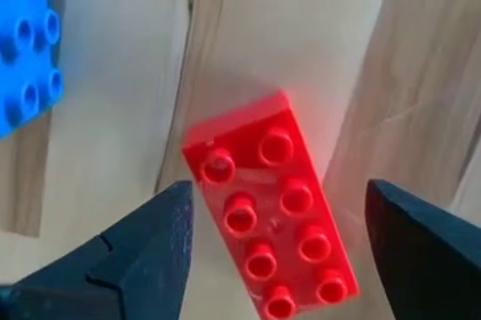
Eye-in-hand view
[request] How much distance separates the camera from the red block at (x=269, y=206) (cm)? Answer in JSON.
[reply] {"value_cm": 12.2}
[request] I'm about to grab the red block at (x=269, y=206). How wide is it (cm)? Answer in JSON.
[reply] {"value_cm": 3.1}
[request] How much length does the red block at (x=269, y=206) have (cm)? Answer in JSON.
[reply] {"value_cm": 6.4}
